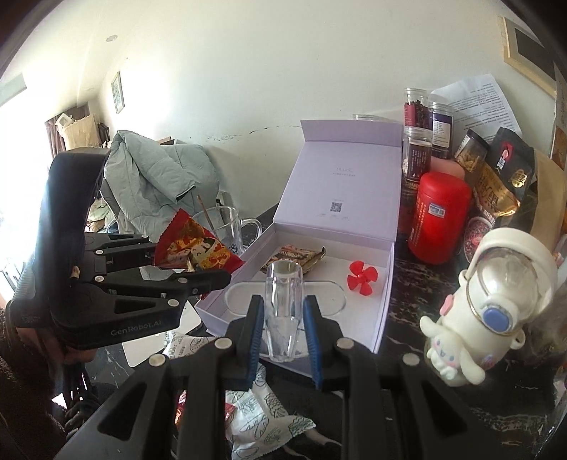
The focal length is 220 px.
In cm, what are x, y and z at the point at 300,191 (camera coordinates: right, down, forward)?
(3.3, -7.7, 42.7)

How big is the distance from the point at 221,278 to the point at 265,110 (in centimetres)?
66.7

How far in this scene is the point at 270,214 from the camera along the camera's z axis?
0.579 meters

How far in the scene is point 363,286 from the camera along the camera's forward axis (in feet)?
1.013

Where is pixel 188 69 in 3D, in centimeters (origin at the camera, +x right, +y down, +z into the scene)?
(-43.4, -75.6, 74.7)

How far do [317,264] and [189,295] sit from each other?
270 millimetres

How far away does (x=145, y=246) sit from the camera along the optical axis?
16.6 centimetres

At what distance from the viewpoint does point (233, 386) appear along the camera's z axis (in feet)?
0.204

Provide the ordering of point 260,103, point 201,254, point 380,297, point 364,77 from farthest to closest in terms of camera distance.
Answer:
point 260,103 > point 364,77 > point 380,297 > point 201,254

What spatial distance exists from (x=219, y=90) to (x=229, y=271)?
83.2 cm

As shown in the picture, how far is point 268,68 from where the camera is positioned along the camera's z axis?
0.573 metres

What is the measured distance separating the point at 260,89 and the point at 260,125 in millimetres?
133

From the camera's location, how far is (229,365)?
0.223ft

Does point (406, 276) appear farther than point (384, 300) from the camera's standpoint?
Yes

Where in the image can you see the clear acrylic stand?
(284, 300)

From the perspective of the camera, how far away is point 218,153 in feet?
2.984

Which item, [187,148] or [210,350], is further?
[187,148]

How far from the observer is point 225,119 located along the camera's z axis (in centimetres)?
78.7
